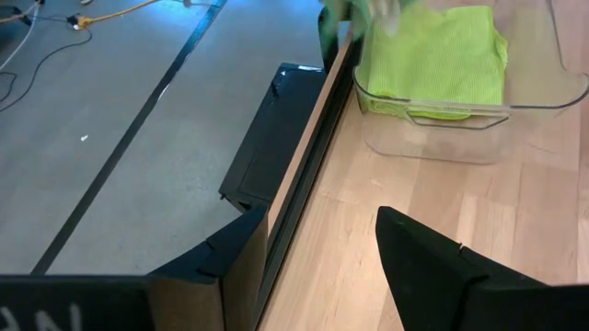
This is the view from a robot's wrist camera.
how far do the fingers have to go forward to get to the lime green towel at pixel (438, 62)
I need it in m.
0.27
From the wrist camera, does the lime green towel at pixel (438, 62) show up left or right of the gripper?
right
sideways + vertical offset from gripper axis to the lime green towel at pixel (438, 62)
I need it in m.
0.15 to the right, 0.05 up
